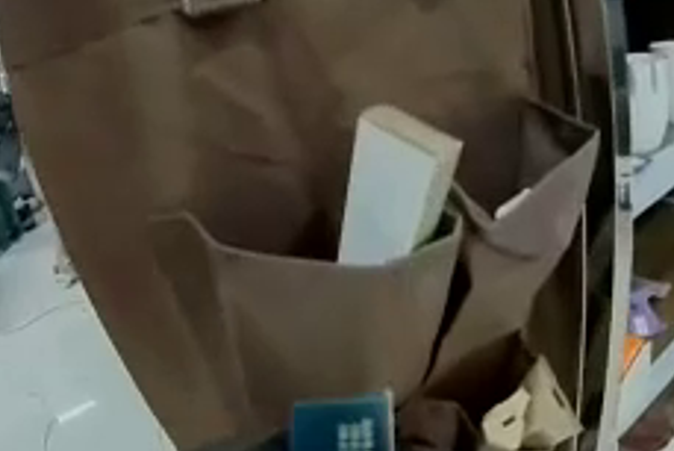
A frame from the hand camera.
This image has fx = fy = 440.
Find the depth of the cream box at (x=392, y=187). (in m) Close to 0.139 meters.
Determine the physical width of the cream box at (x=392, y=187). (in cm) roughly 3.3 centimeters
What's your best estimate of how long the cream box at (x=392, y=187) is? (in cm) 4.9 centimeters or so.
